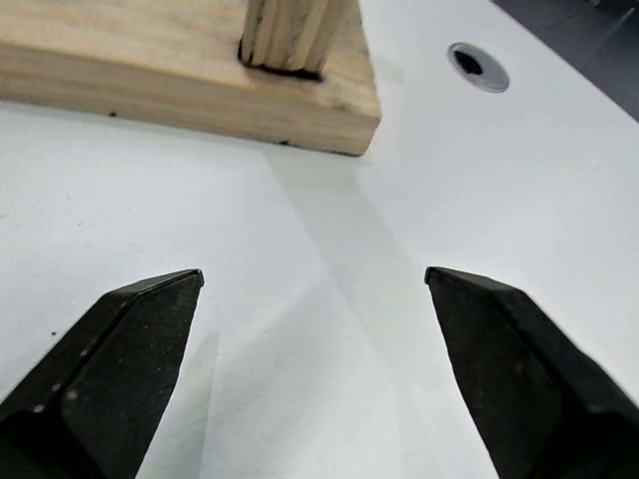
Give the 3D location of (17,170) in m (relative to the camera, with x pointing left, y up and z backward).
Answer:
(0.122, 0.036, -0.122)

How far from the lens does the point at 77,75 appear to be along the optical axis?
12.6 cm

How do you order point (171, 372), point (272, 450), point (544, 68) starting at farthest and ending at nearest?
point (544, 68) > point (272, 450) > point (171, 372)

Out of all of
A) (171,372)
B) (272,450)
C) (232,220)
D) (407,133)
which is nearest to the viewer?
(171,372)

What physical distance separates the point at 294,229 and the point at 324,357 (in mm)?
60

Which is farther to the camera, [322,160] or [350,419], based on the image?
[322,160]

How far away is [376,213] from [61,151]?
0.147 m

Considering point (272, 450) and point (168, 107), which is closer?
point (272, 450)

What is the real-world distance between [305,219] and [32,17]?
0.458ft

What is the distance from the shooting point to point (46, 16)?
121 mm

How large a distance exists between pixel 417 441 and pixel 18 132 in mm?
210

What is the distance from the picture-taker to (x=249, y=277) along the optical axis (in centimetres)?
12.8

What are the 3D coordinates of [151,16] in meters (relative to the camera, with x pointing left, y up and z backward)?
(0.075, 0.110, -0.136)

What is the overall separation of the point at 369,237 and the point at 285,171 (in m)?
0.055

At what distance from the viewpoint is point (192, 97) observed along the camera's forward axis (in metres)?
0.137

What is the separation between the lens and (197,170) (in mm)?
142

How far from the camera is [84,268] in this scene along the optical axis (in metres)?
0.114

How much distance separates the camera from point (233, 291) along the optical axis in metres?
0.124

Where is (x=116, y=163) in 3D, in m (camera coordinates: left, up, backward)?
(0.088, 0.042, -0.134)

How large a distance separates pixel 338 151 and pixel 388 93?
7.4cm

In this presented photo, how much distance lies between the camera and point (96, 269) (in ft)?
0.377

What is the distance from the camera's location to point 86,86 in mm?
131

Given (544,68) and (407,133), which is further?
(544,68)
